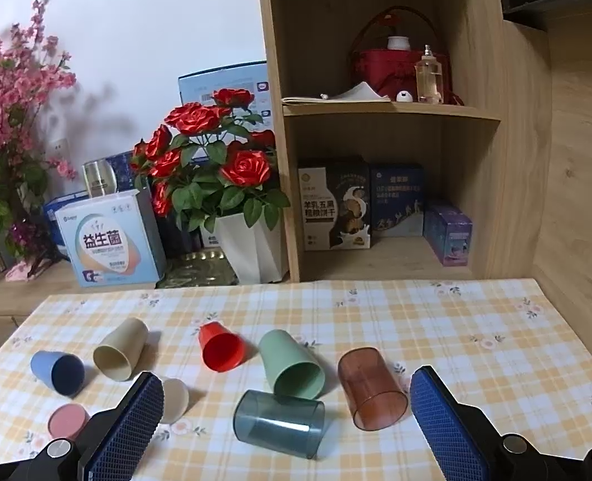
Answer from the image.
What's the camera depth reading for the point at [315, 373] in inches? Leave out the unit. 16.9
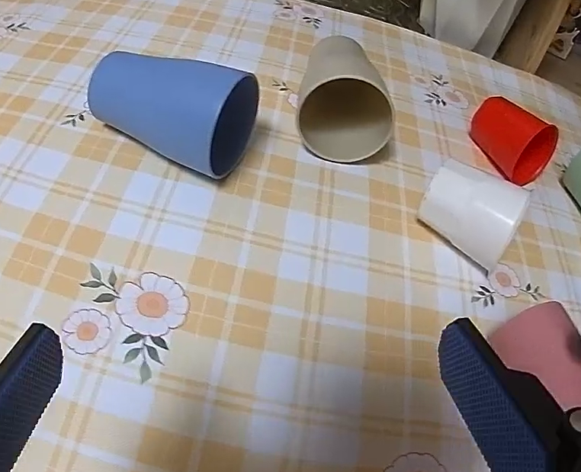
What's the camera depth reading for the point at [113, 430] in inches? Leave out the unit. 7.9
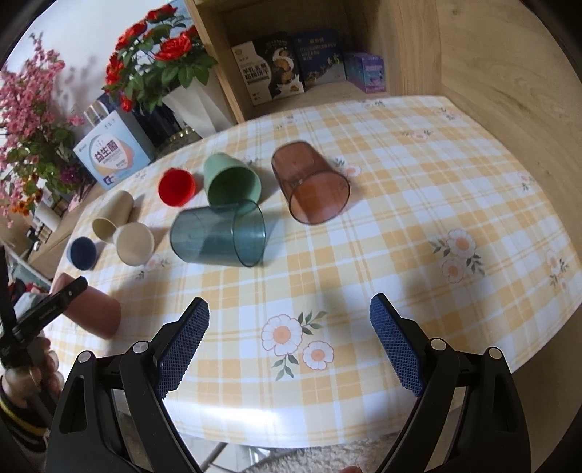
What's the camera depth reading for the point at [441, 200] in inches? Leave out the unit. 9.1
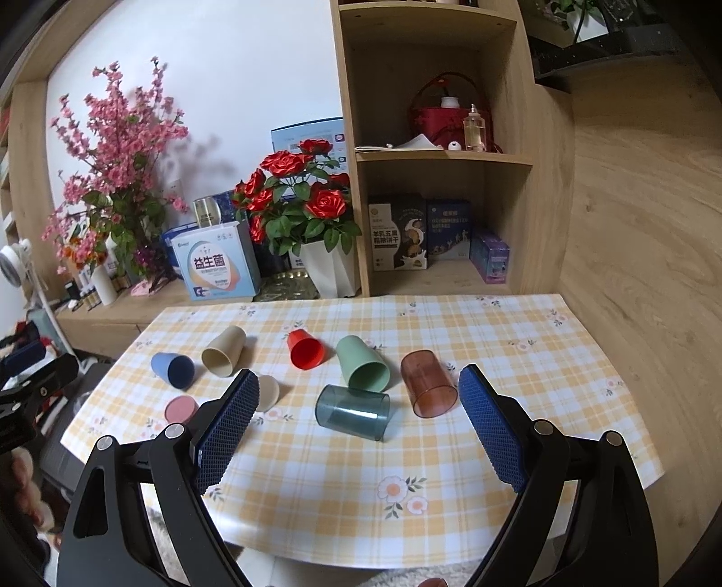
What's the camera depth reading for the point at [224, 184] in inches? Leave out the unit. 37.3
